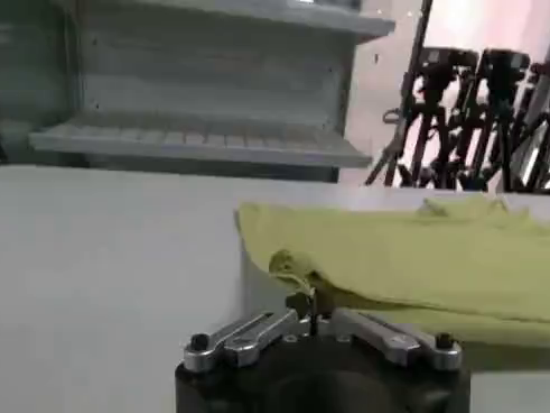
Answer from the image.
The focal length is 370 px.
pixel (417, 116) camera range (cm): 123.4
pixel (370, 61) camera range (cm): 133.7
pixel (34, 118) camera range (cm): 97.1
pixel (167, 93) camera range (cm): 126.6
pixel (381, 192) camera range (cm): 59.5
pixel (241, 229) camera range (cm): 40.9
